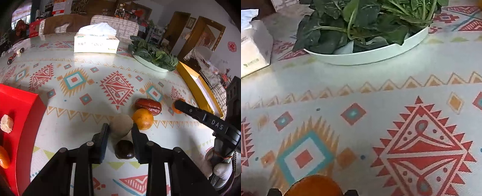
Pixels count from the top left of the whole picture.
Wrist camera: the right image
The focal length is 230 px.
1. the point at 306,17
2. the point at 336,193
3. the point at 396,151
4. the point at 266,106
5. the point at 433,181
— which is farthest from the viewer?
the point at 306,17

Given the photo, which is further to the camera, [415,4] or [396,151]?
[415,4]

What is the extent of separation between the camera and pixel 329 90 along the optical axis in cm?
23.0

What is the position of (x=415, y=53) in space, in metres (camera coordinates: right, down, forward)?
(0.059, -0.048, 0.241)

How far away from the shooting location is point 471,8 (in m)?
0.298

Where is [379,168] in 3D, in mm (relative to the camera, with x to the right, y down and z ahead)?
(13, 47, 151)

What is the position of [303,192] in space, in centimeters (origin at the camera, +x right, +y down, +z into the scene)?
(-2.9, 4.8, 10.8)

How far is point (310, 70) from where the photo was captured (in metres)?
0.267

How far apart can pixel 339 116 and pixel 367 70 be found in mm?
66

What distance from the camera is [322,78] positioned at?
0.248 metres

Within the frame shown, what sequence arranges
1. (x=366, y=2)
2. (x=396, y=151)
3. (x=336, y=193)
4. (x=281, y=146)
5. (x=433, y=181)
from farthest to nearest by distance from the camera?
(x=366, y=2), (x=281, y=146), (x=396, y=151), (x=433, y=181), (x=336, y=193)

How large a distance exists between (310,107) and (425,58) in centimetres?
12.7

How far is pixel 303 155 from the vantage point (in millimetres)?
175

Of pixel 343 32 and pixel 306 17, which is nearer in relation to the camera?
pixel 343 32

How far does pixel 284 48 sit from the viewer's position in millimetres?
342

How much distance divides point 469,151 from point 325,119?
12.2 centimetres

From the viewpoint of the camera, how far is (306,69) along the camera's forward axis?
0.893 ft

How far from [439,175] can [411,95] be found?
78 millimetres

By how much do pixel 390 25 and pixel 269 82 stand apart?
16.6 cm

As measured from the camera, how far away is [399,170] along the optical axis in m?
0.147

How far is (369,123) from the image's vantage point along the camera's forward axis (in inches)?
7.24

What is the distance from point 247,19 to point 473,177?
0.341 m

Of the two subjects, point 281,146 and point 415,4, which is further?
point 415,4
